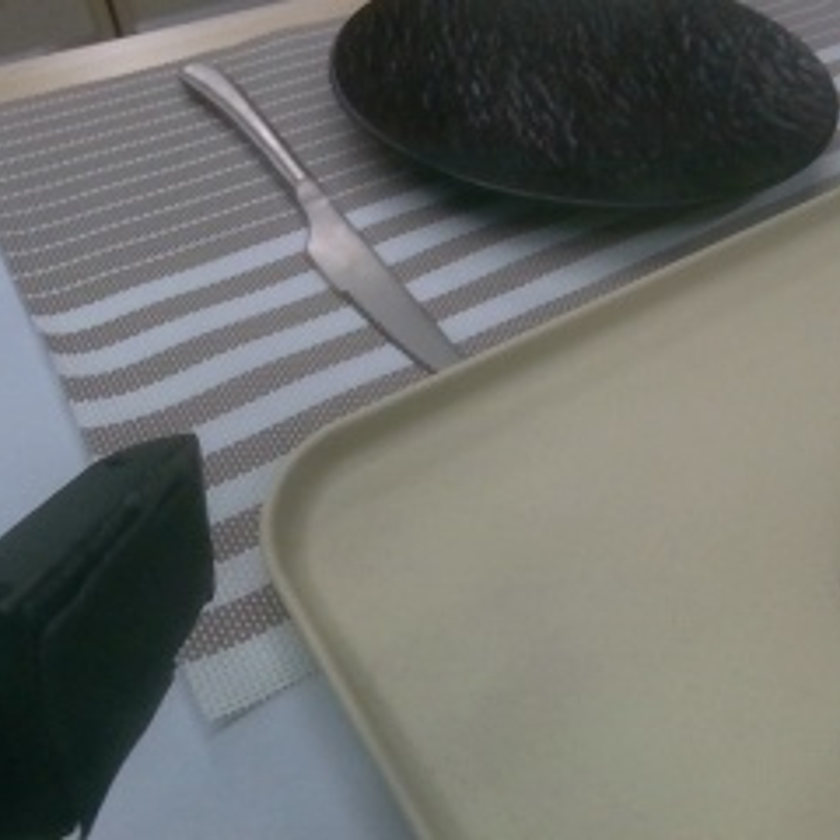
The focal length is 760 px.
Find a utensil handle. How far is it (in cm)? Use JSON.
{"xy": [204, 78], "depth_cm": 33.2}
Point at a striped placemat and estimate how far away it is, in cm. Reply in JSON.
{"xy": [204, 341], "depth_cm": 23.9}
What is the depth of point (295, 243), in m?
0.272
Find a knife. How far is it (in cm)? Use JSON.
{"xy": [365, 285], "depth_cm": 25.7}
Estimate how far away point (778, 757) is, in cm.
16.4
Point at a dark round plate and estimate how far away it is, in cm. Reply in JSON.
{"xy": [607, 103], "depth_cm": 32.0}
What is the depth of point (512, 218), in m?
0.283
